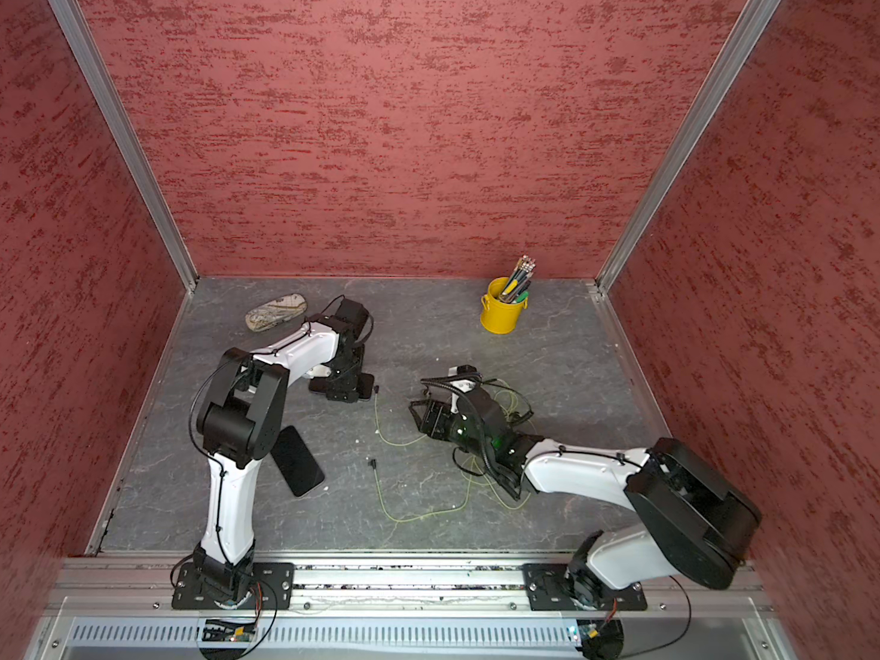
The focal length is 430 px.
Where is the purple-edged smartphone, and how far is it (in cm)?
(304, 473), 91.3 cm
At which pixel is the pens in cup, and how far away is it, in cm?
(516, 289), 104.7 cm
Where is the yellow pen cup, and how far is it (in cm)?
(500, 317), 109.5 cm
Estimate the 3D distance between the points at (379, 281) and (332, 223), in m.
0.22
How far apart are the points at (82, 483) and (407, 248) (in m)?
0.89
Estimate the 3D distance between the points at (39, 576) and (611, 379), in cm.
120.6
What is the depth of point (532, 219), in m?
1.11
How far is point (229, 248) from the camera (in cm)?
119.5
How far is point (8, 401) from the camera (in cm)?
65.6
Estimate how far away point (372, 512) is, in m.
0.84
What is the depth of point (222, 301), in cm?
119.1
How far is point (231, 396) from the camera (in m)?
0.61
